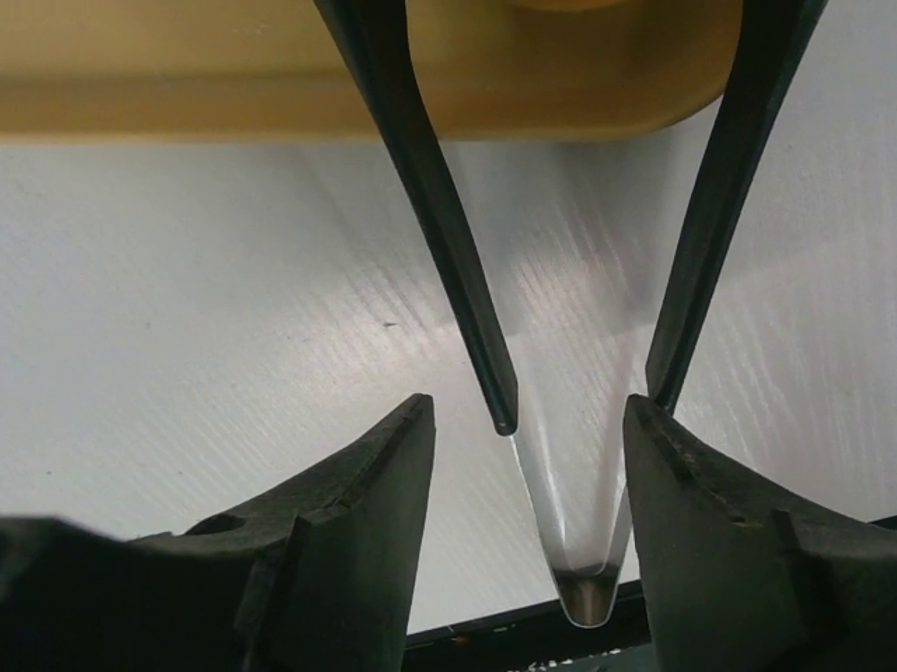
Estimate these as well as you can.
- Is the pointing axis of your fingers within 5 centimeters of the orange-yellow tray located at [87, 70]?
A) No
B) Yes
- A)
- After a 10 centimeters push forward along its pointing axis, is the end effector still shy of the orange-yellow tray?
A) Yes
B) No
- B)
